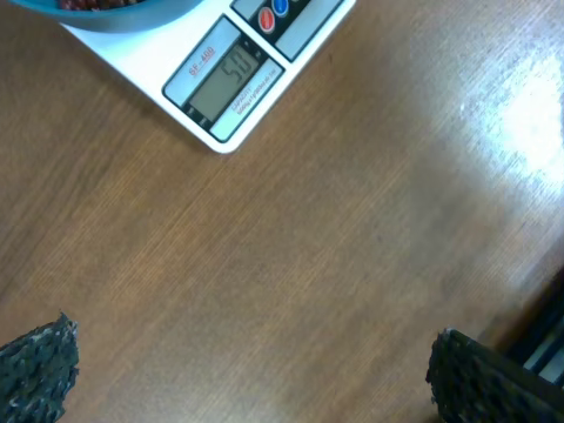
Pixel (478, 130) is 0.0 cm above the tabletop.
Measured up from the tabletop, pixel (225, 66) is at 1.9 cm.
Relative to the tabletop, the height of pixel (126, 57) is 2.3 cm.
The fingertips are 18.6 cm off the tabletop.
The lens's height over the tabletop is 28.0 cm.
